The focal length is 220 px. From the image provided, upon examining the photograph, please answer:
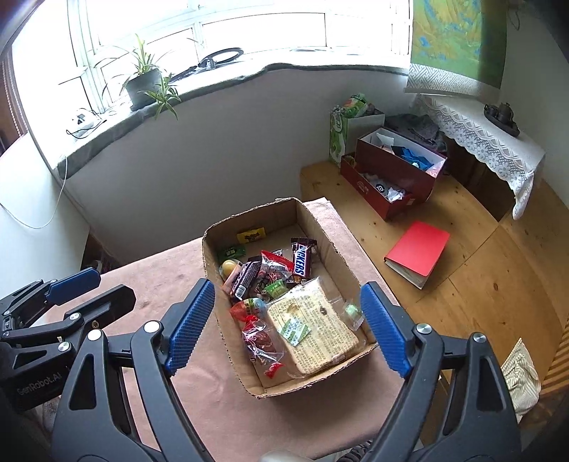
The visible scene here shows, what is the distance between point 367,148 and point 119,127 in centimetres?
84.7

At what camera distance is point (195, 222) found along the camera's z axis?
3.021 feet

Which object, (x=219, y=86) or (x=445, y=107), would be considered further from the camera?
(x=445, y=107)

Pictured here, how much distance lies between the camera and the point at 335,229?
39.2 centimetres

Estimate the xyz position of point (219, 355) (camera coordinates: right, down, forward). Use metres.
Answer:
(-0.097, 0.190, 0.266)

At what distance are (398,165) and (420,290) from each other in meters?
0.403

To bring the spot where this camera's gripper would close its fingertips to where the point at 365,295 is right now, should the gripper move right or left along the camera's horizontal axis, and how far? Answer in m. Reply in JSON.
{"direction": "right", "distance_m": 0.042}

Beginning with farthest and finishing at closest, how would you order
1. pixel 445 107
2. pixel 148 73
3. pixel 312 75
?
pixel 445 107
pixel 312 75
pixel 148 73

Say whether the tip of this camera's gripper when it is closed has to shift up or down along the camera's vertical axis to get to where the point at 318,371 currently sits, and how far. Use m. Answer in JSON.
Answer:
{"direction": "down", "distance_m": 0.135}

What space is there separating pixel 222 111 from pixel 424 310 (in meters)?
0.873

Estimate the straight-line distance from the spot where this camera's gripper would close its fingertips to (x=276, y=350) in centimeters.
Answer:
15.9

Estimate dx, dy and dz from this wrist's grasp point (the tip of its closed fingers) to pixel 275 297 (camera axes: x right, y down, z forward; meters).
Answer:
(-0.015, 0.065, 0.163)

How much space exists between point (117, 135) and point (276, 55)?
97.3cm

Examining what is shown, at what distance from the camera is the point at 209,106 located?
607mm

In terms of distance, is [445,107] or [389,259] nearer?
[389,259]

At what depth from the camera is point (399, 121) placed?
2.689ft

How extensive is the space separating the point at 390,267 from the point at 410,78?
2.788 feet

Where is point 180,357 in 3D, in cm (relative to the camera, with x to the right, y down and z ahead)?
(-4.1, 5.2, 6.7)

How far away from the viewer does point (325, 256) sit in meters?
0.328

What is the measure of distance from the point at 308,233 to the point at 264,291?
0.410ft

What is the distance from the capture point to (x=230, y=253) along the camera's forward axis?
367 millimetres

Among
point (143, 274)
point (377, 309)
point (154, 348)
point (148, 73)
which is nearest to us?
point (154, 348)

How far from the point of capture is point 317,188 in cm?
85.7

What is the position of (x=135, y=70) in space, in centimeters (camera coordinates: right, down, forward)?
(-51.3, -52.4, 47.1)

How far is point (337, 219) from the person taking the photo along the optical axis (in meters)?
0.405

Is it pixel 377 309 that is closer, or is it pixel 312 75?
pixel 377 309

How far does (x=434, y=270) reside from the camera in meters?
0.567
